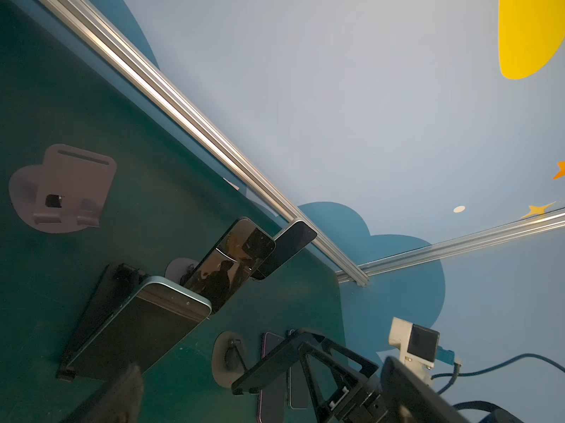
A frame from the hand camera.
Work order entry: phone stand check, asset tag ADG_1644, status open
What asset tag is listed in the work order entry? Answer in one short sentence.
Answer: The asset tag is ADG_1644.
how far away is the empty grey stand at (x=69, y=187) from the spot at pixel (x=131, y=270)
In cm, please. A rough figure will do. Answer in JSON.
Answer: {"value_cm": 11}
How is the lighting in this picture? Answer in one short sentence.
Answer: The lighting is uneven, with a dim, dark table and a brighter wall.
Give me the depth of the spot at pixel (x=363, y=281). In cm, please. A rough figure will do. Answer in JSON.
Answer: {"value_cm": 83}
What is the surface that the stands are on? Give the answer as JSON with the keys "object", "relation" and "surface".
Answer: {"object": "stands", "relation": "on", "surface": "dark green table"}
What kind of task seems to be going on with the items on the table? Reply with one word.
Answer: Sorting
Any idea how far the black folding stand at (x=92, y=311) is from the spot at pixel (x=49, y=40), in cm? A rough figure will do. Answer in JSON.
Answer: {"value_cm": 36}
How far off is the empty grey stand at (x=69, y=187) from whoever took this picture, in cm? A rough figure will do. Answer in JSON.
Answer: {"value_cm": 22}
